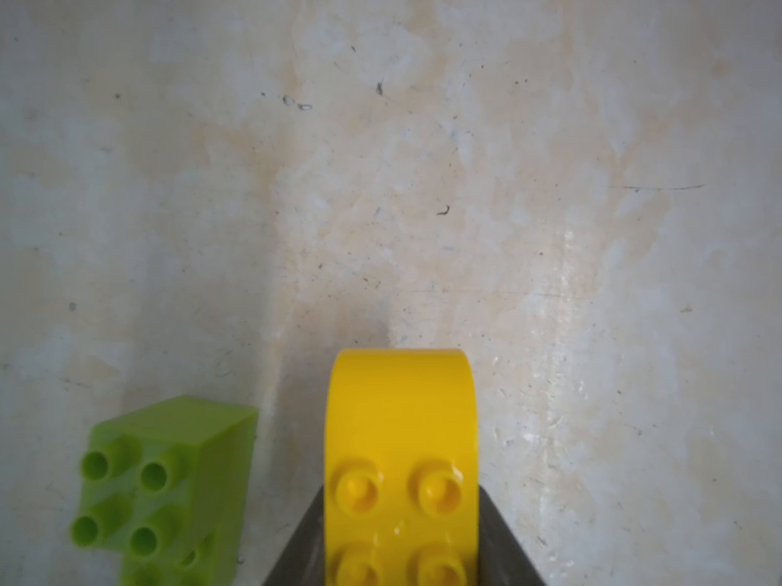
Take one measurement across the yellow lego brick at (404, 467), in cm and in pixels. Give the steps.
Actual size: about 2.9 cm
Opposite edges: (325, 467), (477, 467)
Size in the image = 477 - 325 = 152 px
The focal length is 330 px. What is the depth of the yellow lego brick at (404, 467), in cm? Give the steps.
Depth = focal length * actual size / size in the image = 330 * 2.9 / 152 = 6.3 cm
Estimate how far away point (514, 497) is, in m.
0.124
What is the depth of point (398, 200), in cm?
12.6
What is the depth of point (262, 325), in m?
0.126
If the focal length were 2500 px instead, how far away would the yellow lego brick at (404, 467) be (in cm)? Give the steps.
Depth = focal length * actual size / size in the image = 2500 * 2.9 / 152 = 47.7 cm
